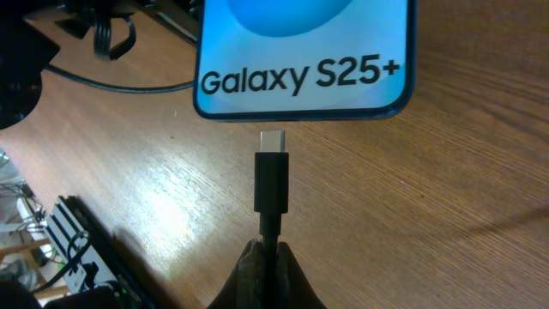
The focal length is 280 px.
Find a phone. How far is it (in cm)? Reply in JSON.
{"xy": [304, 59], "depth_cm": 9.1}
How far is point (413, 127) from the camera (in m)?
0.229
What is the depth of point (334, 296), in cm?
23.7
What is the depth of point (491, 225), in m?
0.197
